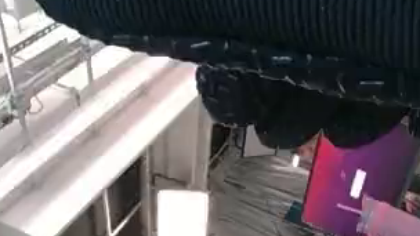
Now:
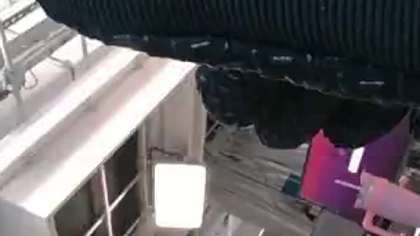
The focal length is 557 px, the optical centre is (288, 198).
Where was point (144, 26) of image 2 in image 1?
on the gripper
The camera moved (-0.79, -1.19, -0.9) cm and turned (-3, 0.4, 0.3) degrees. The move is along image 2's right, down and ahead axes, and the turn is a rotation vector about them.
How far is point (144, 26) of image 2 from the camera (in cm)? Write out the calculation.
Match in image 1: it moves with the camera, so can't triangulate
Estimated depth: about 8.1 cm
